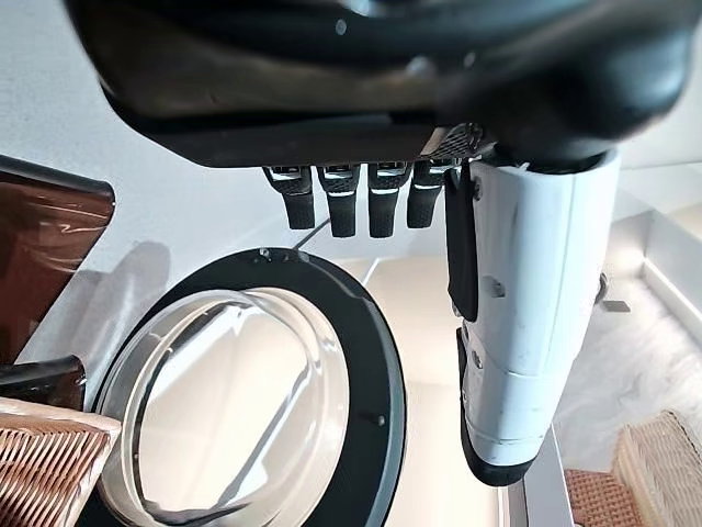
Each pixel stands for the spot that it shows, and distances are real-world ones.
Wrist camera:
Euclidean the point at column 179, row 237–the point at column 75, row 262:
16.5 inches
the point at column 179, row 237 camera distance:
30.3 inches
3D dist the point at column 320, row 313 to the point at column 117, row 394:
9.4 inches
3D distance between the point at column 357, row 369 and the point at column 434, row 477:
25.5 inches
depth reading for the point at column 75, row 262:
14.4 inches
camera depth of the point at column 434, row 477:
33.1 inches
